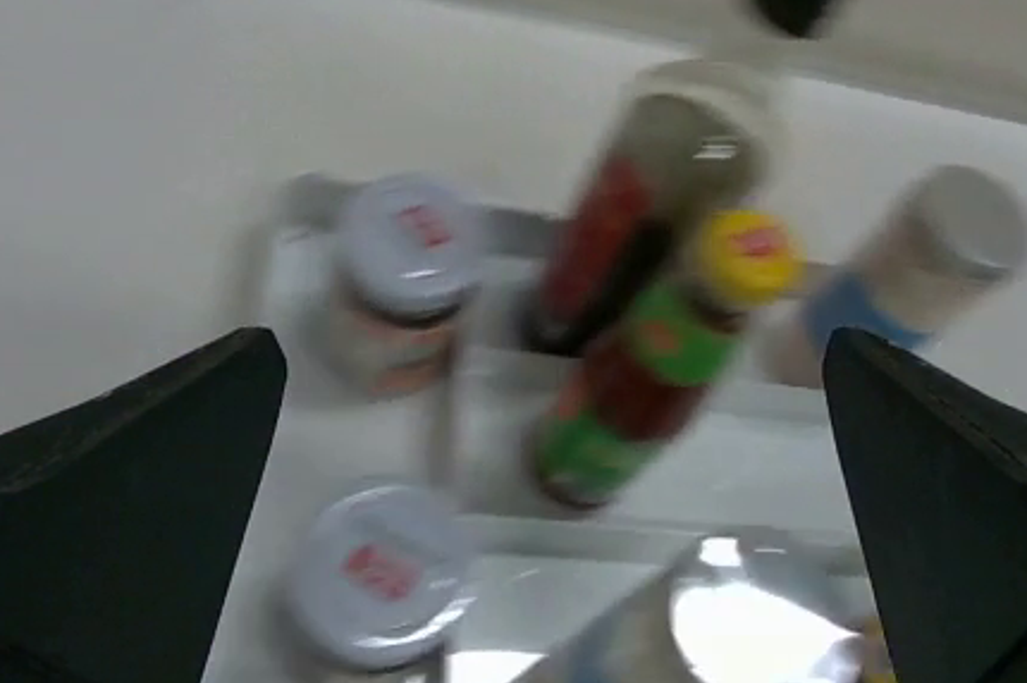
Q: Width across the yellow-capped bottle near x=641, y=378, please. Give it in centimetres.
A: 4.1 cm
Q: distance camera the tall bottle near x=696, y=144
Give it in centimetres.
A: 34.8 cm
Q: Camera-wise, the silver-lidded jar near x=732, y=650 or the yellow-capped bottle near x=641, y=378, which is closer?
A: the silver-lidded jar
